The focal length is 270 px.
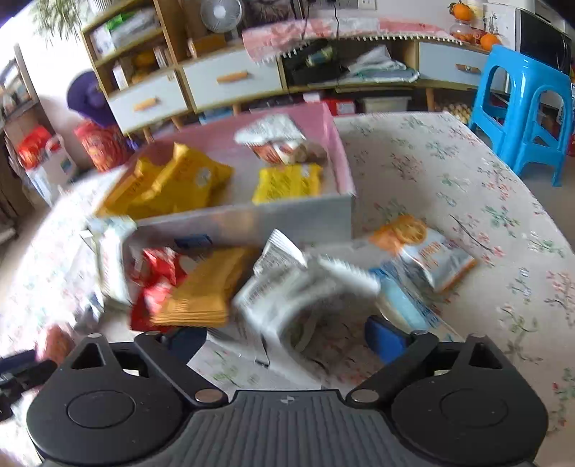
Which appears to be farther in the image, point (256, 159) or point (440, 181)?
point (256, 159)

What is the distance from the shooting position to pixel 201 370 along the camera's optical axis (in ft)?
0.50

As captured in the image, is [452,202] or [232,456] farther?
[452,202]

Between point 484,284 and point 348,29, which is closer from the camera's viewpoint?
point 484,284

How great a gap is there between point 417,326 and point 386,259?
0.218 ft

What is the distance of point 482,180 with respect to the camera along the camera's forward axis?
22.8cm

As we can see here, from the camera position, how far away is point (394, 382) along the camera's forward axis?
0.06 metres

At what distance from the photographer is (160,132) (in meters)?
1.06

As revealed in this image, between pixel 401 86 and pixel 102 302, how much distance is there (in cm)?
112.9

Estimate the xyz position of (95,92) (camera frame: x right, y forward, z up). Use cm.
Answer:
(-90.2, 82.0, 75.4)

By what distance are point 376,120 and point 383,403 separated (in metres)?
0.38

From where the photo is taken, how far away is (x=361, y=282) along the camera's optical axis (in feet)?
0.39

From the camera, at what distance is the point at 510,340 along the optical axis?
0.13 m

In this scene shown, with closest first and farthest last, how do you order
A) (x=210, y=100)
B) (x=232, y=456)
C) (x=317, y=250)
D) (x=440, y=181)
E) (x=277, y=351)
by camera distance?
(x=232, y=456)
(x=277, y=351)
(x=317, y=250)
(x=440, y=181)
(x=210, y=100)

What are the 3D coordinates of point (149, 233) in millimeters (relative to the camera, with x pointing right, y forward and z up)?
(-111, 191, 16)

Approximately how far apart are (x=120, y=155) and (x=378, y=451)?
153.7cm

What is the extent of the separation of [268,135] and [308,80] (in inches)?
32.44

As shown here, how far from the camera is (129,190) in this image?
22.4 cm

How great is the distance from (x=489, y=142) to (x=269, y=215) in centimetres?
116.1

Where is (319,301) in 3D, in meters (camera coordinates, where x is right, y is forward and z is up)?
(0.014, 0.121, -0.022)

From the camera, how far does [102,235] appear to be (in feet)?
0.64

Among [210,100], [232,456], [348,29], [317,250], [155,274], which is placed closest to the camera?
[232,456]

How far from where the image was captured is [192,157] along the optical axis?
0.24 m
